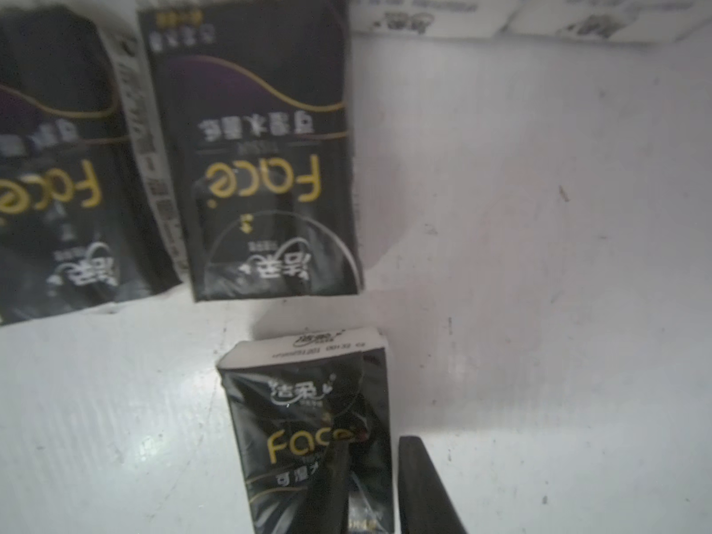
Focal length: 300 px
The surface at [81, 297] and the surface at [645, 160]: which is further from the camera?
Probably the surface at [645, 160].
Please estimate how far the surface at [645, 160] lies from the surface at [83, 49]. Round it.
~0.15 m
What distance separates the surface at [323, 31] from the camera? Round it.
Estimated at 0.07 m.
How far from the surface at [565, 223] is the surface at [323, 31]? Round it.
The distance is about 0.09 m.
